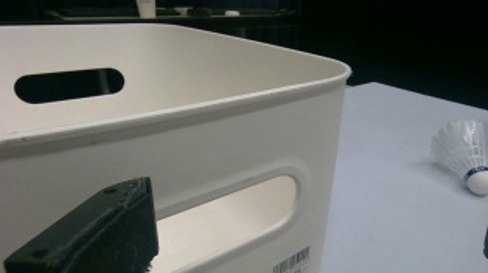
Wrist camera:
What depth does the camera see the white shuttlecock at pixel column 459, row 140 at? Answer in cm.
36.4 cm

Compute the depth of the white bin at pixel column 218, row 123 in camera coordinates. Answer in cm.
10.7 cm

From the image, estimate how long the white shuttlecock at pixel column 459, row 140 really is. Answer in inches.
3.0 in

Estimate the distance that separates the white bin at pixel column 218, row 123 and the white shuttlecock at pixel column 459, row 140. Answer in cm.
33.0 cm

